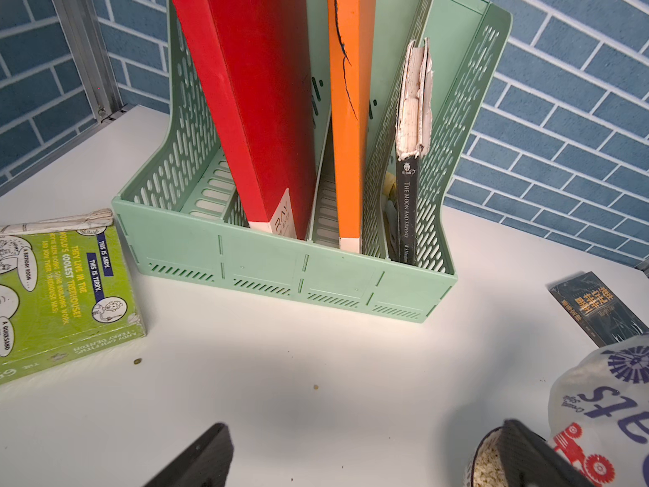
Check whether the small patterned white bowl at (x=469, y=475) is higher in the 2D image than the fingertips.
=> no
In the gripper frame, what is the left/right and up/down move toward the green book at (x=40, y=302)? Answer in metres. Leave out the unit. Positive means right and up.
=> (-0.260, -0.036)
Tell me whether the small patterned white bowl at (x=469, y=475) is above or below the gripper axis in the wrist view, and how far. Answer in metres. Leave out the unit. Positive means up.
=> -0.145
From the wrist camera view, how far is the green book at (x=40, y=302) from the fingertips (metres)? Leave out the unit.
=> 0.291
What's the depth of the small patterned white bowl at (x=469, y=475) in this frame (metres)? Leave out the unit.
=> 0.216
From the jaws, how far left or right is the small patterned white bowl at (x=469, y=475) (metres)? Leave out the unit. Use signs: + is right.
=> +0.080
